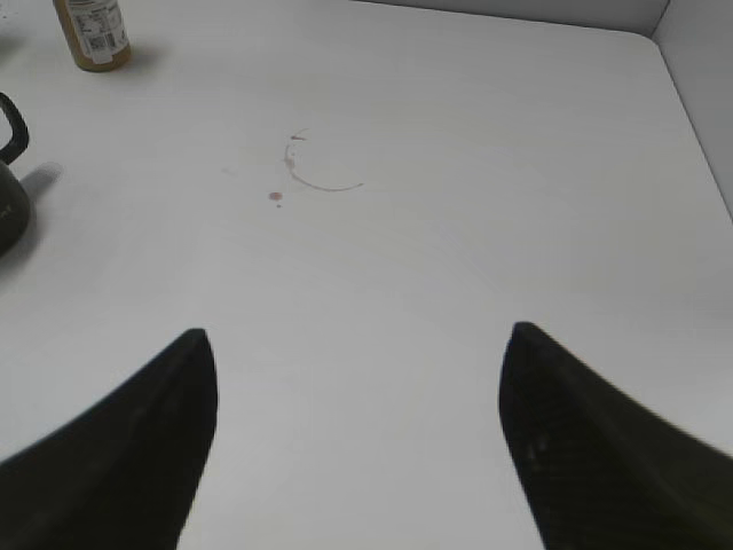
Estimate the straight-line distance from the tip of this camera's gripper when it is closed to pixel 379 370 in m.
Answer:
0.24

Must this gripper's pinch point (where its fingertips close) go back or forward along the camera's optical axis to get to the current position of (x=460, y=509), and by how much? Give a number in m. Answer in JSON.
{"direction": "forward", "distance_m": 0.186}

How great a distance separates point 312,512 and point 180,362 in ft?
0.77

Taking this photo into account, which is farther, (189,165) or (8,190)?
(189,165)

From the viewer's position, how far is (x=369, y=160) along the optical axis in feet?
1.54

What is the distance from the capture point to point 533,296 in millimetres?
396

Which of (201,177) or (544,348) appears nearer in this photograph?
(544,348)

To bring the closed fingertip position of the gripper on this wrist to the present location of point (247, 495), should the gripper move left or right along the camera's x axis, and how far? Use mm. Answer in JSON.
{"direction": "left", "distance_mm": 64}

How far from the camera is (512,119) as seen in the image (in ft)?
1.70

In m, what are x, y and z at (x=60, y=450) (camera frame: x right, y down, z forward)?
(-0.041, 0.026, 0.075)

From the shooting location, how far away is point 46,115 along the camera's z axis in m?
0.48

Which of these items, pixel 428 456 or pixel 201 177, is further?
pixel 201 177

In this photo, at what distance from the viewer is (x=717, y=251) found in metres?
0.44

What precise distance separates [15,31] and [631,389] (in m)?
0.62

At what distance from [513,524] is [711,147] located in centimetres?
38.4

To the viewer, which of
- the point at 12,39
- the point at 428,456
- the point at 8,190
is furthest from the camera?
the point at 12,39

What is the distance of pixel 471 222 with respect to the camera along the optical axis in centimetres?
43.5

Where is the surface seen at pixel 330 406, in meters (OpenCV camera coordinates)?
(-0.023, 0.091, 0.337)

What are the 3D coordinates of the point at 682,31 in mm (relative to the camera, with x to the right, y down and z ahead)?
(316, -224, 571)

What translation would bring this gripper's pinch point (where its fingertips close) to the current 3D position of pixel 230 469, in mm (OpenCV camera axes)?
(-75, 93, 190)

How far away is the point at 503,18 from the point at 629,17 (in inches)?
5.37

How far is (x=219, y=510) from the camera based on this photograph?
29.8 cm

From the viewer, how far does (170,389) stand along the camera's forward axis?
93 mm

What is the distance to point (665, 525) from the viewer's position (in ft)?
0.21

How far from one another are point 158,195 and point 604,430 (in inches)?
15.93

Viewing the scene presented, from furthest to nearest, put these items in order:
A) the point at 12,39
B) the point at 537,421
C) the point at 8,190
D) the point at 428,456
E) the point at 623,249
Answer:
the point at 12,39, the point at 623,249, the point at 8,190, the point at 428,456, the point at 537,421
